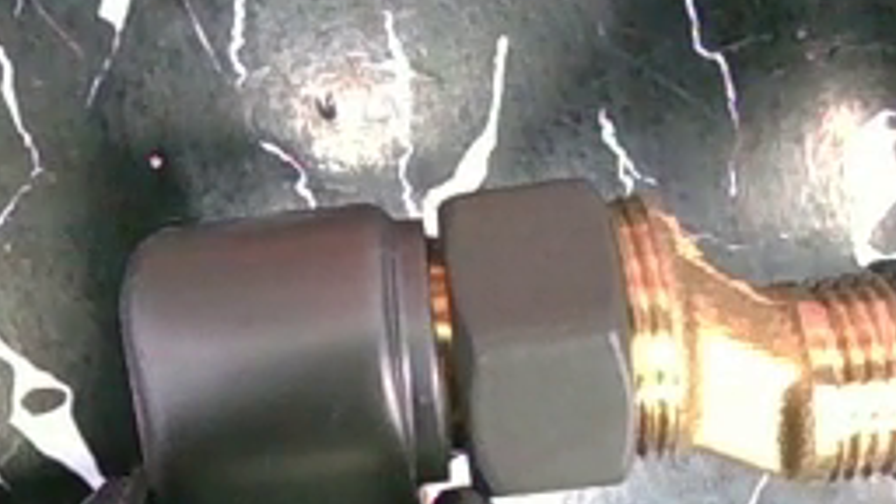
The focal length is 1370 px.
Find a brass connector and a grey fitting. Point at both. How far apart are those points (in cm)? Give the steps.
Brass connector: pixel (806, 379), depth ≈ 12.4 cm
Grey fitting: pixel (533, 267), depth ≈ 11.9 cm
Offset across the image ≈ 2.8 cm
Depth offset = 12.4 - 11.9 = 0.5 cm
Total distance = √(offset across the image² + depth offset²) = √(2.8² + 0.5²) = 2.8 cm
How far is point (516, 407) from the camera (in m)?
0.120
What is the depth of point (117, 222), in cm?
22.4
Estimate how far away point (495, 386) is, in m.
0.119
